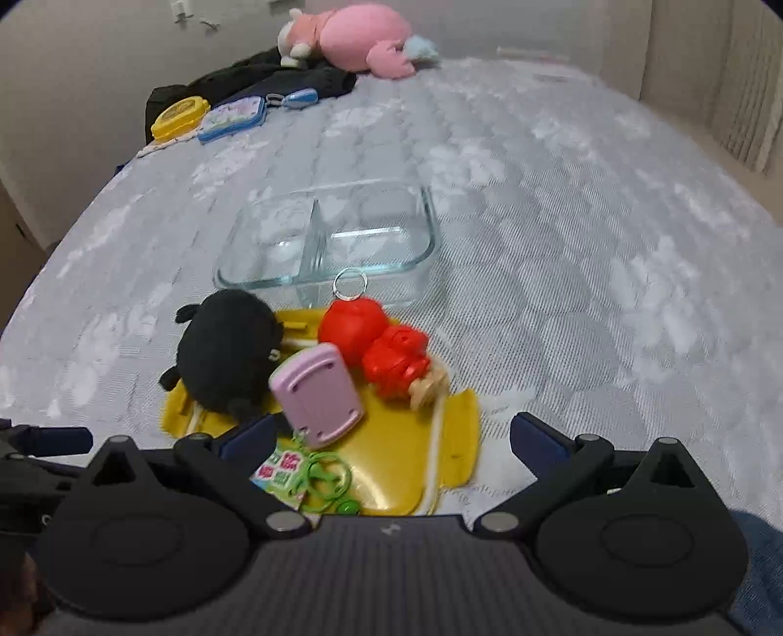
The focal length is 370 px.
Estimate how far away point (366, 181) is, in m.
0.440
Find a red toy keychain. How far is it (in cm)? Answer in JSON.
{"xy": [377, 337], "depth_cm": 23.3}
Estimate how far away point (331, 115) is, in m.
0.626
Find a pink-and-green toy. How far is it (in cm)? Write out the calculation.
Position in the image: (318, 391)
Edge pixels: (284, 414), (351, 377)
Size in pixels = sqrt((351 - 284)**2 + (414 - 377)**2) = 77 px
Real size ~ 4.6 cm
Depth = focal length * real size / size in pixels = 370 * 4.6 / 77 = 22.1 cm
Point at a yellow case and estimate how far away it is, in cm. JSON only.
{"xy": [178, 115], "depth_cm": 66.3}
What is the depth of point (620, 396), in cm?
23.5
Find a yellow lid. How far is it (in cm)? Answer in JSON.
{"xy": [406, 465], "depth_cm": 22.0}
